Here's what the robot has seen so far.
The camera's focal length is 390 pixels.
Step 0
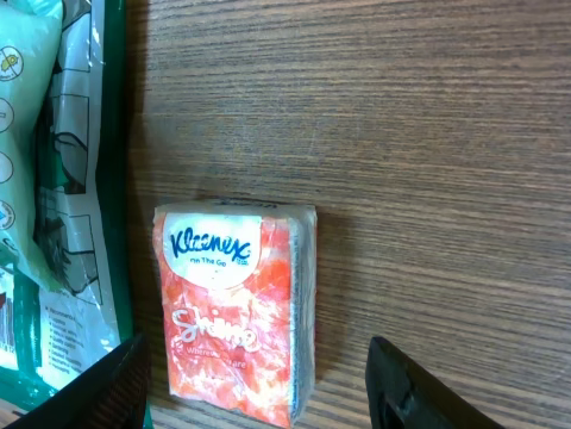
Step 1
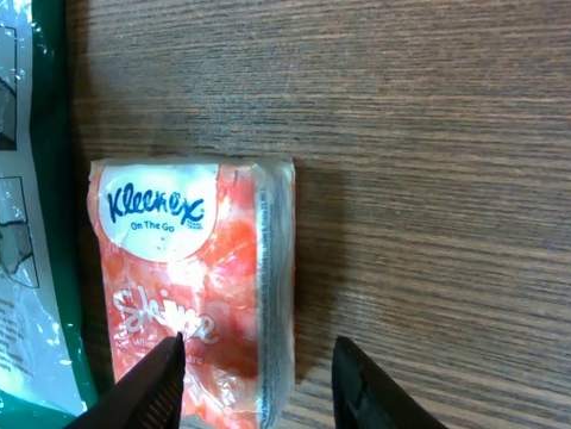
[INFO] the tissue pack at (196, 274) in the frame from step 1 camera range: 9 cm
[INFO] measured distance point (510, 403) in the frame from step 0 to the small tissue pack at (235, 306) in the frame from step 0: 9 cm
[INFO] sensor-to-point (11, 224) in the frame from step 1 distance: 12 cm
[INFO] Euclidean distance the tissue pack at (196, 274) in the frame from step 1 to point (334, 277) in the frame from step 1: 4 cm
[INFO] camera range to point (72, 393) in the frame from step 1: 14 cm
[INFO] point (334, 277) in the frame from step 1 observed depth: 11 cm
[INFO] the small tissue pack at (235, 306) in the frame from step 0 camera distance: 12 cm
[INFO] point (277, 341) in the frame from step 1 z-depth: 10 cm
